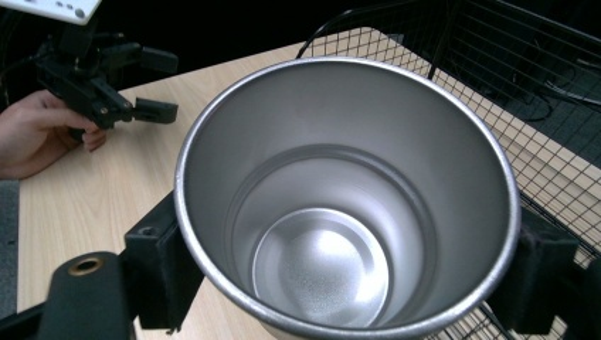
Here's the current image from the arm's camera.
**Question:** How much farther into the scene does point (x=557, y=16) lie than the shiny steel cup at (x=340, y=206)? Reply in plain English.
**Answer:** 113 cm more distance.

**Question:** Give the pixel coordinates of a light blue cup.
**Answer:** I don't see a light blue cup.

